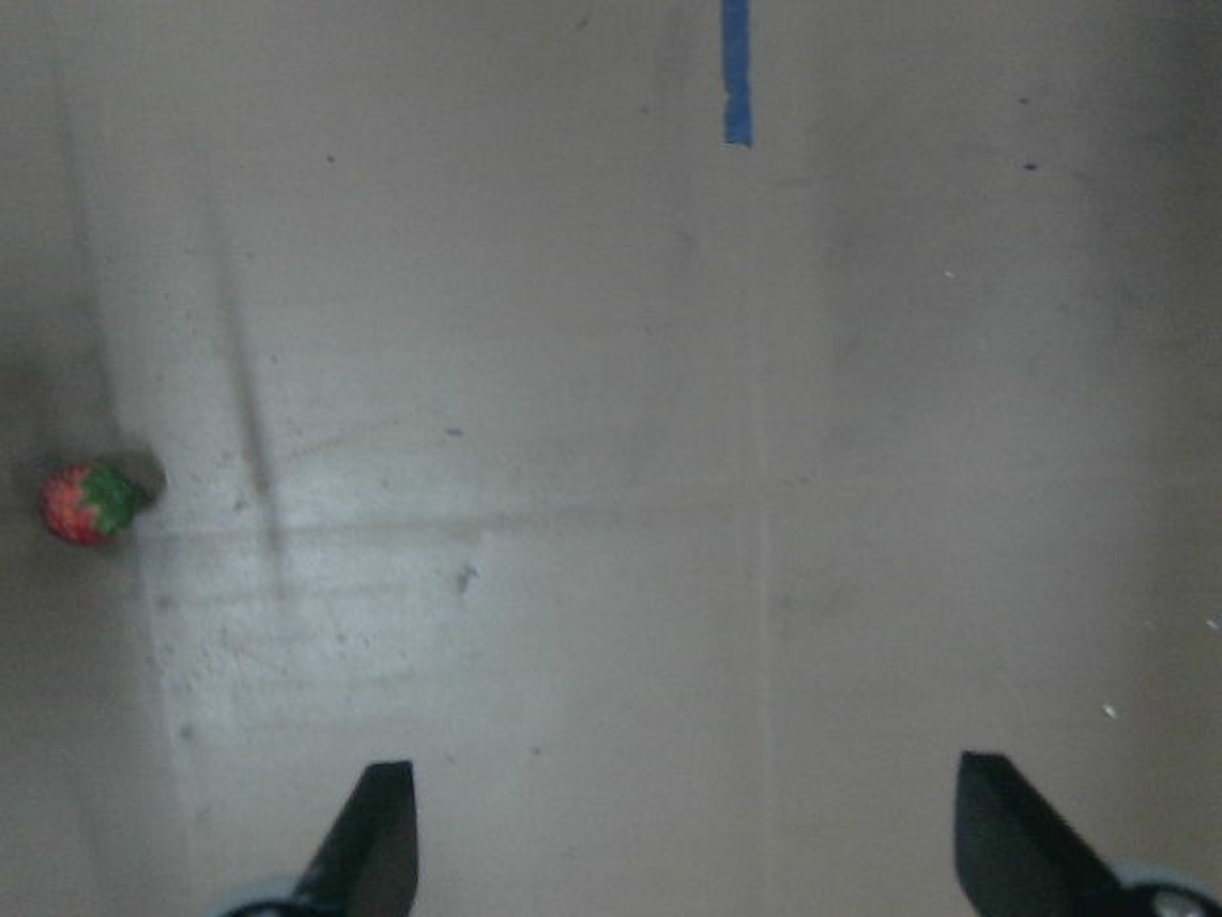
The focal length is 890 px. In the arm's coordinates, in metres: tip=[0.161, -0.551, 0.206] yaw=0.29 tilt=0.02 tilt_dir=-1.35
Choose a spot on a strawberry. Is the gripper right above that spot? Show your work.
Strawberry: at (90, 501)
Going straight down, the gripper lands at: (649, 539)
Error right in the image ≈ -0.212 m
Error up in the image ≈ 0.026 m
Image right, in the arm's axes = (cos(yaw), sin(yaw)) = (cos(0.29), sin(0.29)) = (0.958, 0.286)
Image up, in the arm's axes = (-sin(yaw), cos(yaw)) = (-0.286, 0.958)
Move = error right × image right + error up × image up = -0.212 × (0.958, 0.286) + 0.026 × (-0.286, 0.958) = (-0.211, -0.036) m
Goal = tip + move = (0.161, -0.551) + (-0.211, -0.036) = (-0.050, -0.587) m
Length of the move = √((-0.211)² + (-0.036)²) = 0.214 m
Lined up (within 0.02 m)? 0.214 ≥ 0.02, so no
